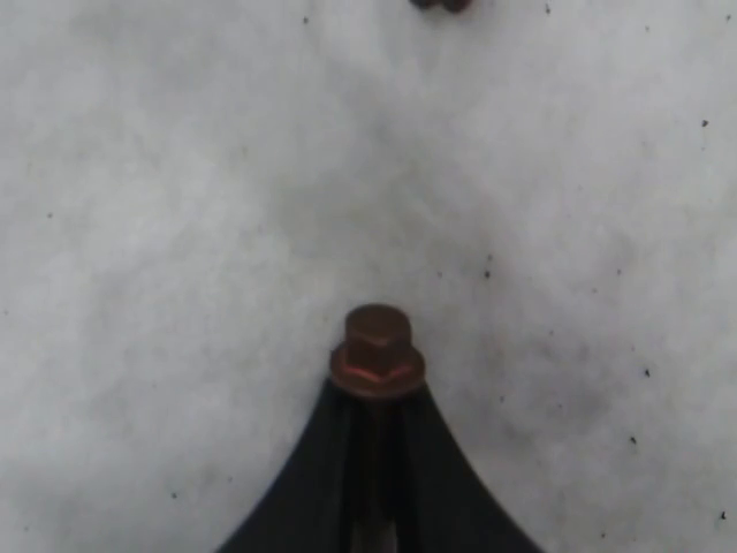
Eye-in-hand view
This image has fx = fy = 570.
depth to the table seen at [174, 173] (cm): 11
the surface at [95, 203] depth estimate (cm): 11
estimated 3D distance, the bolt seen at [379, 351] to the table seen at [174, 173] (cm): 5
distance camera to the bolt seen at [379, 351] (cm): 10
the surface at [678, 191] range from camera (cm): 13
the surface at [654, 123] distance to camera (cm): 12
